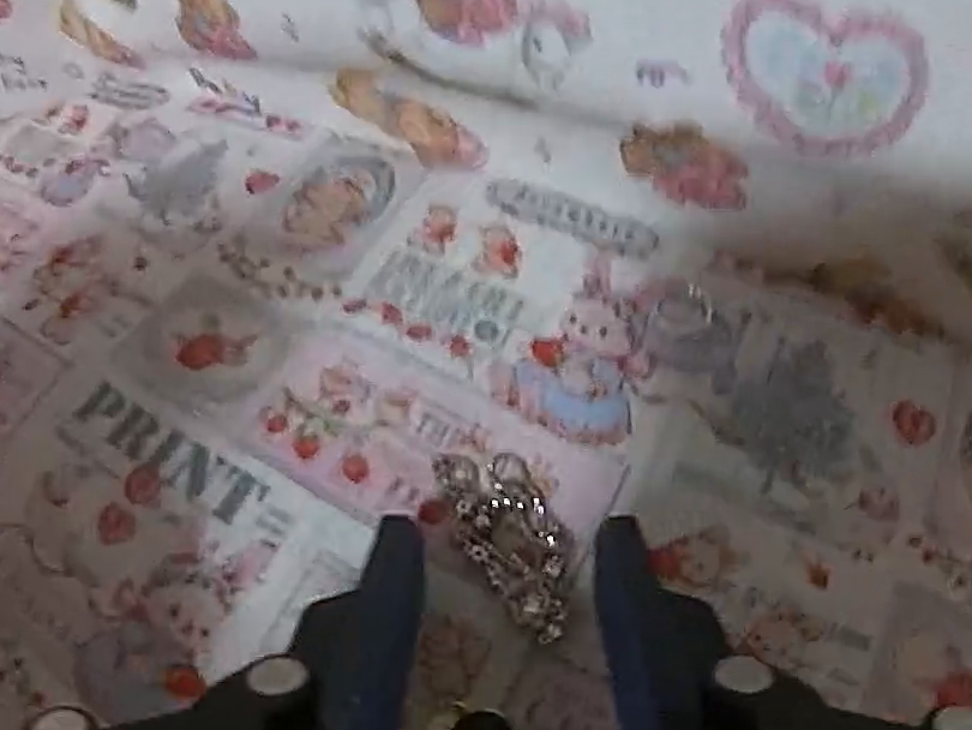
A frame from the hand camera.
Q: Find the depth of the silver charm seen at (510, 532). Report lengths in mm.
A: 133
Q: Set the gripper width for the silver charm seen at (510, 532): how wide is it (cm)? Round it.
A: 2
